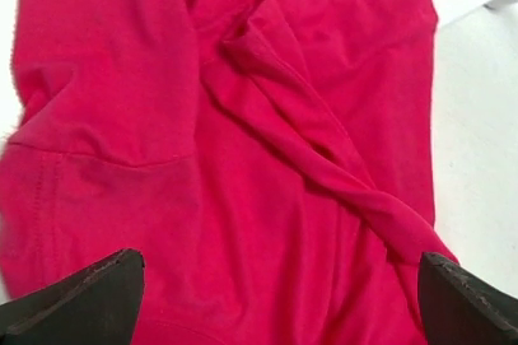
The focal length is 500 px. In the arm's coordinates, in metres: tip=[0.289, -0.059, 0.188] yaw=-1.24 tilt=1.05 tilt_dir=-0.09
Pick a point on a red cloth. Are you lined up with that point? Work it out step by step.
Red cloth: at (224, 89)
Where the gripper would land if lowered vertically: (118, 241)
Error right in the image ~ 0.058 m
Error up in the image ~ 0.093 m
Image right, in the arm's axes = (cos(yaw), sin(yaw)) = (cos(-1.24), sin(-1.24)) = (0.325, -0.946)
Image up, in the arm's axes = (-sin(yaw), cos(yaw)) = (0.946, 0.325)
Move = error right * image right + error up * image up = 0.058 * (0.325, -0.946) + 0.093 * (0.946, 0.325) = (0.107, -0.025) m
Goal = tip + move = (0.289, -0.059) + (0.107, -0.025) = (0.396, -0.084) m
Distance to move = sqrt(0.107**2 + (-0.025)**2) = 0.110 m
Lined up (within 0.02 m)? 0.110 >= 0.02, so no
